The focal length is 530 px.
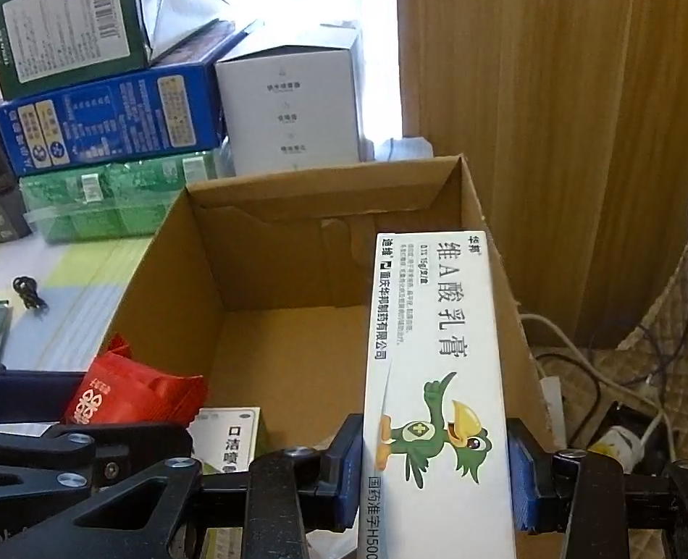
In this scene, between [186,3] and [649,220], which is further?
[649,220]

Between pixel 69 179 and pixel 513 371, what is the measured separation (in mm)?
524

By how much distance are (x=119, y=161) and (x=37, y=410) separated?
0.42 m

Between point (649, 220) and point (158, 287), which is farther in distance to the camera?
point (649, 220)

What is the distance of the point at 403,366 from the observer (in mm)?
140

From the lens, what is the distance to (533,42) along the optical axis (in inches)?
23.99

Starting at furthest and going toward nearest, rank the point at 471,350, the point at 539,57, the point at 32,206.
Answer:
the point at 539,57
the point at 32,206
the point at 471,350

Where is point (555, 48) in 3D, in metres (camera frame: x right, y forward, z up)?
(0.258, 0.611, 0.299)

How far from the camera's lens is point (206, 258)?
427 millimetres

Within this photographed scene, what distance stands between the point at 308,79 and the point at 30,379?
1.279 ft

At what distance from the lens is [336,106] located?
0.50 metres

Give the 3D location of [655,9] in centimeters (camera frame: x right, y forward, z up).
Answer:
(38.4, 55.5, 36.0)

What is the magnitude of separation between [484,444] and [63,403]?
153 mm

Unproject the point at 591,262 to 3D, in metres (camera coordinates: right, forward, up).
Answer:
(0.400, 0.819, 0.030)

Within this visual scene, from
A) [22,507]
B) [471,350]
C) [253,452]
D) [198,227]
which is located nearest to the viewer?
[22,507]

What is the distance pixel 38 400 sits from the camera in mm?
175

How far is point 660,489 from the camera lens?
0.07 meters

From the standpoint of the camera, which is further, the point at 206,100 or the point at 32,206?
the point at 32,206

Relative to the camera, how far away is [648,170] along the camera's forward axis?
705 mm

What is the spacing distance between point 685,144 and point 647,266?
0.767 ft

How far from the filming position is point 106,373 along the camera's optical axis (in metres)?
0.18

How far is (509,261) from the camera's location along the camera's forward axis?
828mm

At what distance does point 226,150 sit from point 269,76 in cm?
9.0
